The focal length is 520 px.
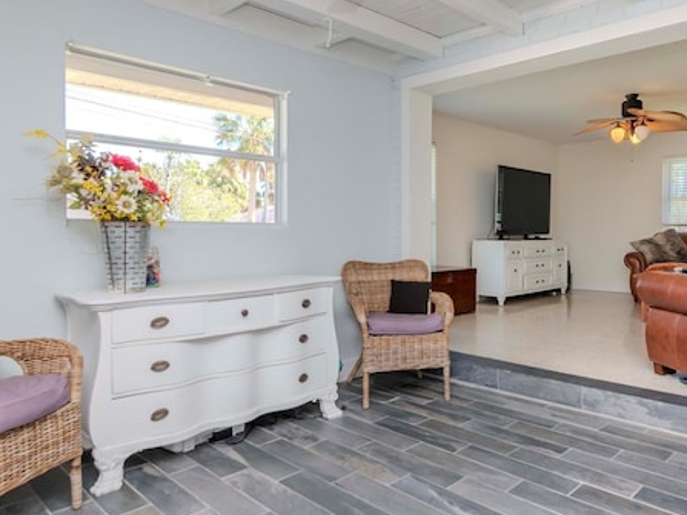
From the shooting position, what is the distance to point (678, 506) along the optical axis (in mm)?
2024

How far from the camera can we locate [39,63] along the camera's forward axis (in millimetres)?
2695

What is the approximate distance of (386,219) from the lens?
4.27 m

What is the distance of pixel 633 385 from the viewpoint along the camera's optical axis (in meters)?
3.03

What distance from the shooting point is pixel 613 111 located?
5.82 metres

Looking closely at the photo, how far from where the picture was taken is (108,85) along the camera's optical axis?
9.81 ft

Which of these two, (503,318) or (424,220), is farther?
(503,318)

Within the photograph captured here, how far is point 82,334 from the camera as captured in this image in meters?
2.66

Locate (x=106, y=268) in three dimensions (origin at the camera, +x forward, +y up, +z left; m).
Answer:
(2.77, -0.05, 1.17)

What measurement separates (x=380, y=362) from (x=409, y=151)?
1750 mm

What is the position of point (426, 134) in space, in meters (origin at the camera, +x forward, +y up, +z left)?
(4.33, 1.04, -0.71)

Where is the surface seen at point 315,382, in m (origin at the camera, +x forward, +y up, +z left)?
(3.20, -0.74, 0.15)

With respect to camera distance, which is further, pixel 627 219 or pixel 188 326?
pixel 627 219

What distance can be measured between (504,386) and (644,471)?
1222 mm

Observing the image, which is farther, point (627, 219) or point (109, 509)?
point (627, 219)

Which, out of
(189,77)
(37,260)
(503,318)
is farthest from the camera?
(503,318)

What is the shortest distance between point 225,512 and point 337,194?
2.33 meters

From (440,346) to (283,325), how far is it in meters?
1.07

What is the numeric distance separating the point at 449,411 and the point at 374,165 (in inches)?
77.4

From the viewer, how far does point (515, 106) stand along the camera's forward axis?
18.9ft

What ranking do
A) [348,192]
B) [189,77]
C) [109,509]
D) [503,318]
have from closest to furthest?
[109,509] → [189,77] → [348,192] → [503,318]

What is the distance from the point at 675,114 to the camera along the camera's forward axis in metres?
4.57

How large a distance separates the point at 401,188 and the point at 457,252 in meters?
2.80
